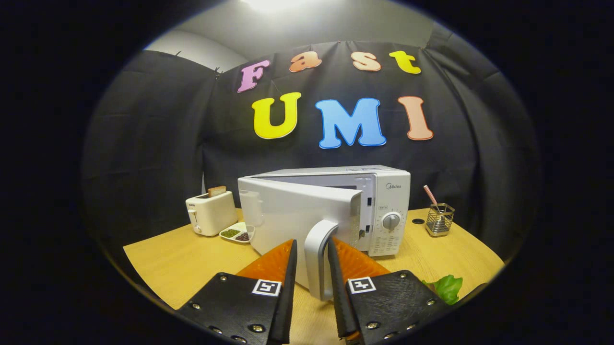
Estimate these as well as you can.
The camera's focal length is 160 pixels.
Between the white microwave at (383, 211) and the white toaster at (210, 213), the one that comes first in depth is the white microwave.
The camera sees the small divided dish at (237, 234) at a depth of 20.5 inches.
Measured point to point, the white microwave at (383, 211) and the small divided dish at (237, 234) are 20.3 inches apart.
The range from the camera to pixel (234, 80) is 34.0 inches.
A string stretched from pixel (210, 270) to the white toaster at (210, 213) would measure 10.8 inches.
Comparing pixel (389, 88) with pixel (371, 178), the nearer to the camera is pixel (371, 178).
